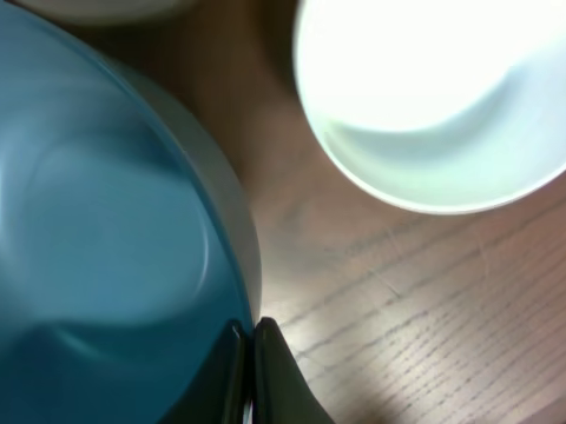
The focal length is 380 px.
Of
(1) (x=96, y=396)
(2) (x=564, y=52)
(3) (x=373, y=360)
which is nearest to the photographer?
(1) (x=96, y=396)

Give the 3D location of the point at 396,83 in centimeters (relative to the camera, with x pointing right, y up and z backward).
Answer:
(5.4, 6.2, -18.9)

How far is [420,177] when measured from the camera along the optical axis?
18.9cm

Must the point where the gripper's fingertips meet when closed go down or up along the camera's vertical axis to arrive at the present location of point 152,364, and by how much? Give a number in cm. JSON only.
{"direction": "down", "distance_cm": 2.7}

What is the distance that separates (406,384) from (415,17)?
19.4cm

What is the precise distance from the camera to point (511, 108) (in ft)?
0.623

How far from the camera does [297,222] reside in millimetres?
204

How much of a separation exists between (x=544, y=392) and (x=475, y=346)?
4.8cm

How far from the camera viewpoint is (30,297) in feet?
0.495

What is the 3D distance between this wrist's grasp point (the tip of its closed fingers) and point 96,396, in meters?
0.089

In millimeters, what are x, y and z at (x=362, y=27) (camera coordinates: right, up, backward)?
(37, 87, -183)

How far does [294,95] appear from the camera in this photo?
191 millimetres

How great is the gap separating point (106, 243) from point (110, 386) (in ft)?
0.188

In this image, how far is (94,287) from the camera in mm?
153

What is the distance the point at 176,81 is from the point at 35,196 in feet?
0.282

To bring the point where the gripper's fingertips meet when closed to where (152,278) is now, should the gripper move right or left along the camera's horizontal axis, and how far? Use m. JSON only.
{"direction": "left", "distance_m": 0.043}

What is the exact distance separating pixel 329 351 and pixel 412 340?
0.150 ft

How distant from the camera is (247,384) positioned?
0.250 ft

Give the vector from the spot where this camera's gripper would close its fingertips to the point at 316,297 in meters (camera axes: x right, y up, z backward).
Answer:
(0.028, -0.013, -0.119)

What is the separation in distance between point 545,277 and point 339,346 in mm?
114

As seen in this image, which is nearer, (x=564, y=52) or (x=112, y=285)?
(x=112, y=285)

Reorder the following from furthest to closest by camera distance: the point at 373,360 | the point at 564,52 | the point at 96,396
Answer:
the point at 373,360
the point at 564,52
the point at 96,396

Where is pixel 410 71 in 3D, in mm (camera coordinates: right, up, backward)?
(60, 67, -188)

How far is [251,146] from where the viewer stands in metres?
0.195

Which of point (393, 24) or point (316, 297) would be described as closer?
point (393, 24)

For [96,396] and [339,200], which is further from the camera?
[339,200]

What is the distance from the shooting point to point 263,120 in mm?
193
